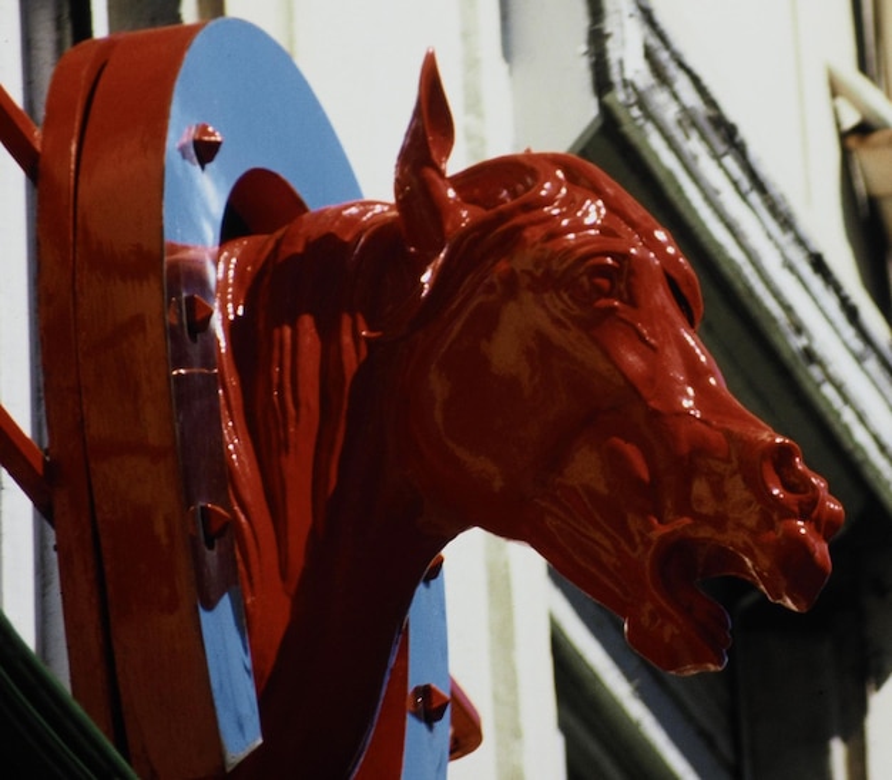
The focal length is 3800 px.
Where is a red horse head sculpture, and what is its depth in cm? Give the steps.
Position in the image: (488, 424)
Endpoints: (231, 430), (790, 441)
Span in the image = sqrt((790 - 231)^2 + (441 - 430)^2) = 559 px
Actual span: about 68.0 cm
Depth = focal length * actual span / span in the image = 3800 * 68.0 / 559 = 462.3 cm
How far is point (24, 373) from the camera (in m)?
5.156
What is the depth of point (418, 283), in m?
4.667
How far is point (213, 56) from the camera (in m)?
4.787
